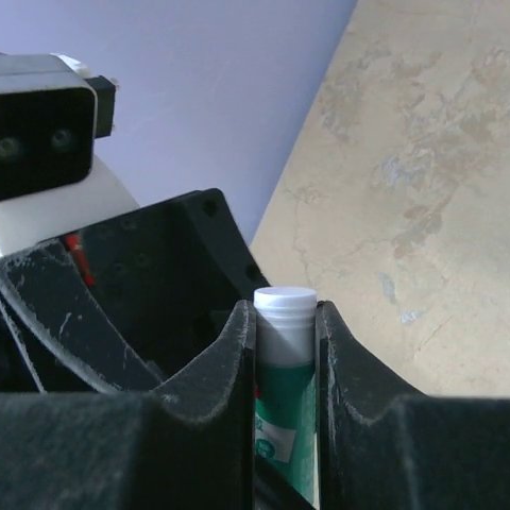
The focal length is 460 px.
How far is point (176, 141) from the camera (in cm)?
61.9
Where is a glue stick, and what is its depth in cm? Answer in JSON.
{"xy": [283, 303], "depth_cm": 13.7}
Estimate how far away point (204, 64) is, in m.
0.595
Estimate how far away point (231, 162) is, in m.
0.661
